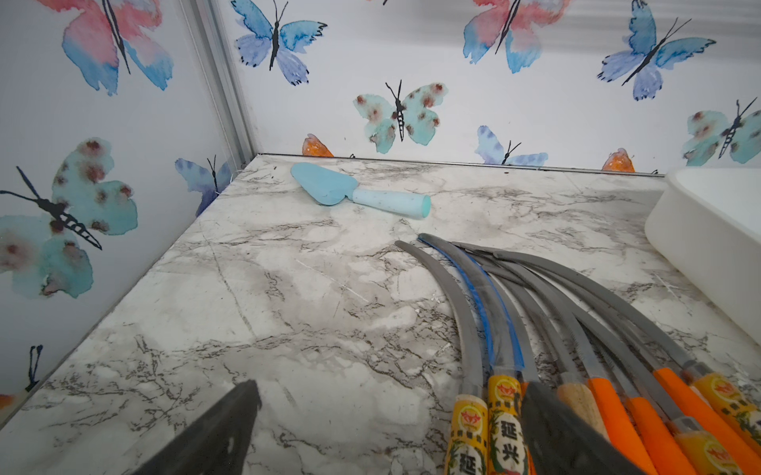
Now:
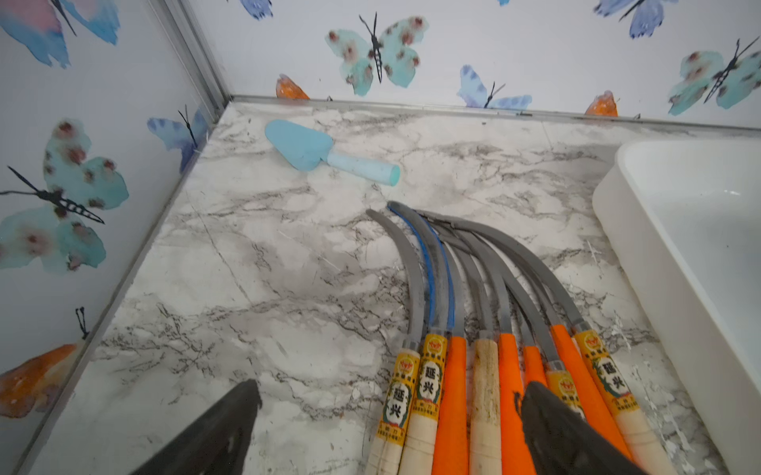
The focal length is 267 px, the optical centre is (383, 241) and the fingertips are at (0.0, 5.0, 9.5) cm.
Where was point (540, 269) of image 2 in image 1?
[615, 302]
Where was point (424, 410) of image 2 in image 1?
out of view
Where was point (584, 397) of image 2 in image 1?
out of view
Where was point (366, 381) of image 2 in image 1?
[410, 449]
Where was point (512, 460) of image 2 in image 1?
out of view
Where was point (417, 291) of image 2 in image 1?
[467, 324]
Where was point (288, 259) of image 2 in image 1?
[306, 289]
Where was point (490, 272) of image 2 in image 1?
[553, 305]
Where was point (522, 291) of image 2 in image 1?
[601, 327]
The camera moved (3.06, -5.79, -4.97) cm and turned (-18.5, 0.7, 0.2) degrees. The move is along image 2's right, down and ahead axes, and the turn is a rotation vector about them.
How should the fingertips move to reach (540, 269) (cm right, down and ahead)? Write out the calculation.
In image 1: (615, 302)
Lens distortion: small
Without the rotation = (615, 302) rotated by (18.5, -0.7, -0.2) degrees = (605, 214)
Disparity in x = 605 − 540 = 65 px
Pixels from centre = 605 − 383 = 222 px
Depth = (focal length × move right − pixels from centre × move ahead) / disparity = (267 × 3.06 − 222 × (-4.97)) / 65 = (817.02 − (-1103.34)) / 65 = 1920.36 / 65 = 29.5 cm
Right of the camera ≈ 17.3 cm
Down from the camera ≈ 2.9 cm
From the fingertips = (right, down, depth) − fingertips = (17.3, 2.9, 29.5) − (0.0, 5.0, 9.5) = (17.3, -2.1, 20.0) cm
Is that point where the fingertips would close? no
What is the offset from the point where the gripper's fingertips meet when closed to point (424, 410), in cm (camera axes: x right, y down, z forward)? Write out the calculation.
In image 1: out of view, so can't triangulate
Estimated depth ≈ 21.7 cm
Right of the camera ≈ 3.3 cm
Down from the camera ≈ 12.8 cm
From the fingertips = (right, down, depth) − fingertips = (3.3, 12.8, 21.7) − (0.0, 5.0, 9.5) = (3.3, 7.8, 12.2) cm
Is that point where the fingertips would close? no
